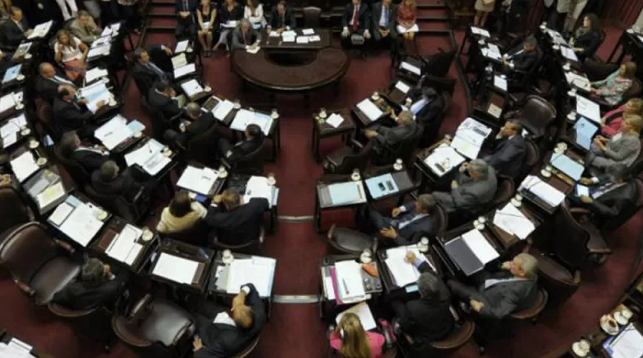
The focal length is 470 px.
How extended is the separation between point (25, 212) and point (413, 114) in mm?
5630

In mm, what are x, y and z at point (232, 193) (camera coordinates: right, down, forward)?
(-1051, 161, 5414)

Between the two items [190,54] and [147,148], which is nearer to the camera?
[147,148]

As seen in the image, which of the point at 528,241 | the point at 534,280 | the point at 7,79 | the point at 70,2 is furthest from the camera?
the point at 70,2

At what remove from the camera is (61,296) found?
465 centimetres

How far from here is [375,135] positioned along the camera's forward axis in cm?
698

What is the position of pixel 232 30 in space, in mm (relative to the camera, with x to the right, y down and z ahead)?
(-1894, -3159, 9544)

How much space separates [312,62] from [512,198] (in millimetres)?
4363

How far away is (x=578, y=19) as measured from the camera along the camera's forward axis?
35.8ft

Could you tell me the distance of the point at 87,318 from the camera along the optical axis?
4.75m

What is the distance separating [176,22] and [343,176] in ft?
20.2

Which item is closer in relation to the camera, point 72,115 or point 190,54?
point 72,115

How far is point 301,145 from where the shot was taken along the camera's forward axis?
817 centimetres

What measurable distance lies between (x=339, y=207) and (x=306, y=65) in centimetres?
348

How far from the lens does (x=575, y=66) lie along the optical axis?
338 inches

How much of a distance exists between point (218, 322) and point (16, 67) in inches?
246

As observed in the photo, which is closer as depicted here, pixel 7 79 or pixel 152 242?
pixel 152 242

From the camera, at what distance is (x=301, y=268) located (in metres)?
6.48

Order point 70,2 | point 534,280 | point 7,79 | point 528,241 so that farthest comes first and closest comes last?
point 70,2 > point 7,79 > point 528,241 > point 534,280

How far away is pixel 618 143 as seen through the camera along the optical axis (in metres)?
6.69

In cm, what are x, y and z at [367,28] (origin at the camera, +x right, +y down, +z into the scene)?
(95, -321, 982)

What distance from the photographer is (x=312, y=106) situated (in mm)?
8958

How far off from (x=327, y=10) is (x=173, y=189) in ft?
18.7
